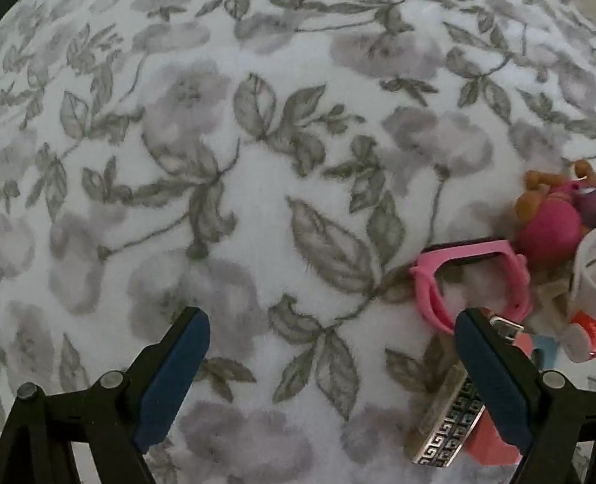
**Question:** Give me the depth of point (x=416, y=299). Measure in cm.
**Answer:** 14.7cm

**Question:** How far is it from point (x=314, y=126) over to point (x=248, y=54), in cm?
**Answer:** 7.3cm

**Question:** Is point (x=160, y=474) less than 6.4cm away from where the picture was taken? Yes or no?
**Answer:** No

